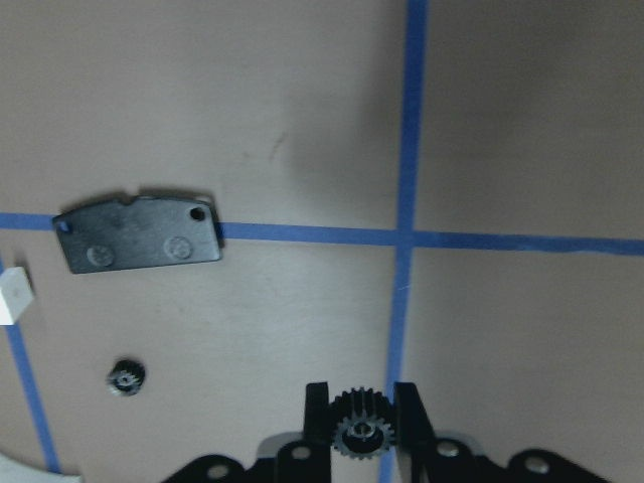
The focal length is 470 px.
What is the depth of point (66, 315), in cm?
29.0
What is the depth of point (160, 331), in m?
0.29
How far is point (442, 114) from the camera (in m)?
0.24
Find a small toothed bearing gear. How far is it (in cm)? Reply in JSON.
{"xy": [360, 435], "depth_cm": 15.0}
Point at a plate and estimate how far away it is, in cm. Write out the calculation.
Pixel: (136, 233)
Edges: (59, 240), (213, 225)
Size in the image = √((213 − 59)² + (240 − 225)²) = 155 px
Physical size ≈ 8.8 cm
Depth = focal length × physical size ÷ size in the image = 470 × 8.8 ÷ 155 = 26.7 cm
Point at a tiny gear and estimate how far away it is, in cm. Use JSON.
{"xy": [127, 376], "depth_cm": 29.6}
